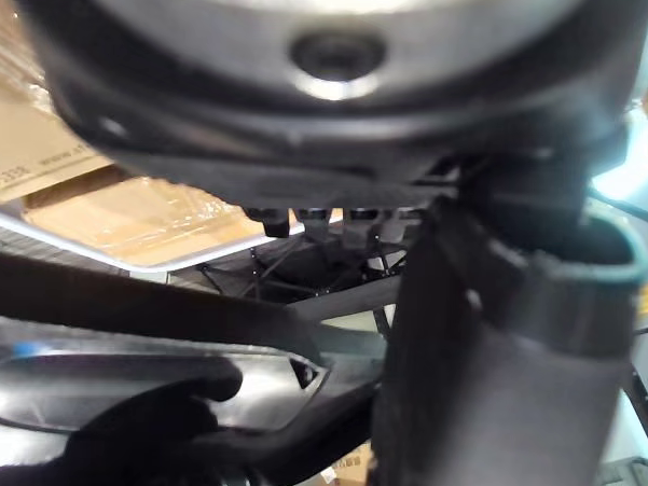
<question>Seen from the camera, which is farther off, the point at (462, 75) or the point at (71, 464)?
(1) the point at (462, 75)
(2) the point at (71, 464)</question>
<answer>(2) the point at (71, 464)</answer>
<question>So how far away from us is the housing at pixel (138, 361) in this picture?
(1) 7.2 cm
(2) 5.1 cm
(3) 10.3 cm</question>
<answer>(1) 7.2 cm</answer>
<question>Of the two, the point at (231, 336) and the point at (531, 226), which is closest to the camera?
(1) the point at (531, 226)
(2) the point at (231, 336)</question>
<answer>(1) the point at (531, 226)</answer>
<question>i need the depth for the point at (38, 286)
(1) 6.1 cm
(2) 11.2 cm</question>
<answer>(1) 6.1 cm</answer>
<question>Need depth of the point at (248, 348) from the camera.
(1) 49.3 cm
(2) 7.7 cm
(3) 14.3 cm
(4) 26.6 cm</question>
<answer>(2) 7.7 cm</answer>
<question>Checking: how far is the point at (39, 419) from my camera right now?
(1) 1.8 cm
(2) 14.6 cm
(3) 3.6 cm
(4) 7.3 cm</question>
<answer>(4) 7.3 cm</answer>
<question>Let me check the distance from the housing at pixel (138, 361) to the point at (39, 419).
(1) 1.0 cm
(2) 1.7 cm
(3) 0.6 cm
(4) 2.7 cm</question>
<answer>(4) 2.7 cm</answer>
